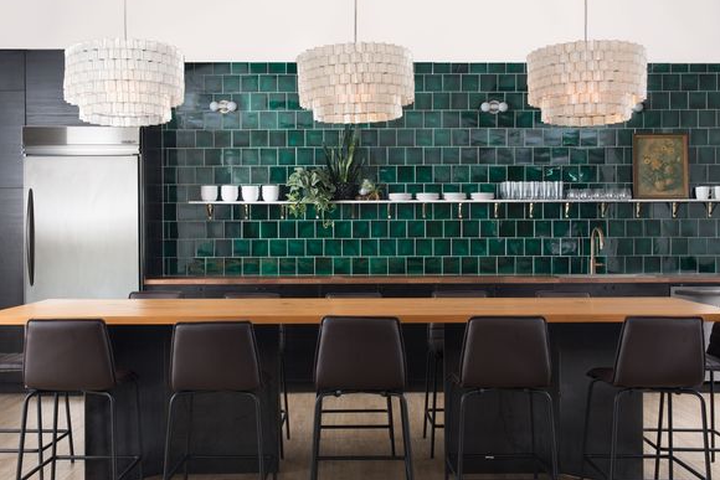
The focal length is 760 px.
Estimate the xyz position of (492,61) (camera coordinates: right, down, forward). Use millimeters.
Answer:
(1200, -1623, 6951)

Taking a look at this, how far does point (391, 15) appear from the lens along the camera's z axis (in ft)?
20.4

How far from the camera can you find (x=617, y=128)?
7.02 metres

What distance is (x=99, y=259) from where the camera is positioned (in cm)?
625

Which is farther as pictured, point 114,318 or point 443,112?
point 443,112

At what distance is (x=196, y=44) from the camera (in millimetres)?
6589

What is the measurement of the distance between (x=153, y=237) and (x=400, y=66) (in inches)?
142

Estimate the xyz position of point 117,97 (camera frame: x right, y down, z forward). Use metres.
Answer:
(-1.23, -0.72, 3.85)

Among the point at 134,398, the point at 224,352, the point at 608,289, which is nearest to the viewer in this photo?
the point at 224,352

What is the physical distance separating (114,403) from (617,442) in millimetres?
2535

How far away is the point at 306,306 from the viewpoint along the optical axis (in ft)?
13.1

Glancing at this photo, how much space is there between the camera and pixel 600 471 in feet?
11.8

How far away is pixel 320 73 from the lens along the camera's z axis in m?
3.82

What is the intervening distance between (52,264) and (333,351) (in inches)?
150

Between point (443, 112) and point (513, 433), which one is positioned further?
point (443, 112)

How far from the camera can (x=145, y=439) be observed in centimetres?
393

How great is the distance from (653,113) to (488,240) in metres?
1.89

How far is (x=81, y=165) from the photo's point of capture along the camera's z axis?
625cm

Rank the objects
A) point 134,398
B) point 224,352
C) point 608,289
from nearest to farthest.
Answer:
point 224,352 → point 134,398 → point 608,289

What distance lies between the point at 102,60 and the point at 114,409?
1725 mm

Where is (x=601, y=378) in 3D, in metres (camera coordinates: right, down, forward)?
(1.12, 0.64, 3.52)

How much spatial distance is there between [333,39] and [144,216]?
7.11 feet

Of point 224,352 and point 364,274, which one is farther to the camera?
point 364,274
